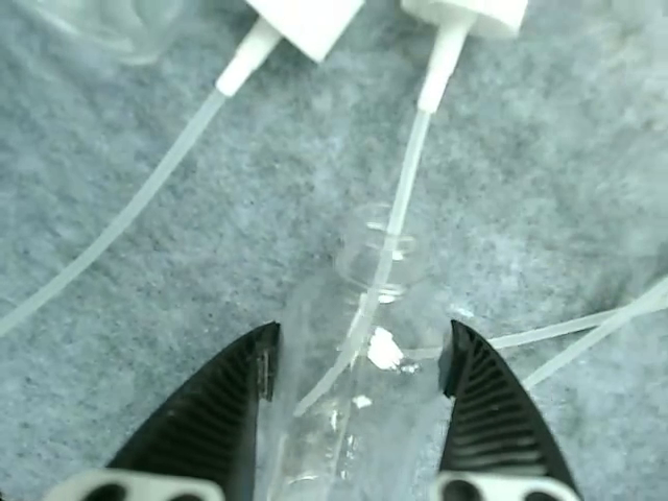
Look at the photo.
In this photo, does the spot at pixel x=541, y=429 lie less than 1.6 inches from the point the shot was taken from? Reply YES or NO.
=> NO
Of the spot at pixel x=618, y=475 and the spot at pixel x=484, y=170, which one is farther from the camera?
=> spot at pixel x=618, y=475
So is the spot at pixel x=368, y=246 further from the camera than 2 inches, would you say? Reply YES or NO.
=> YES
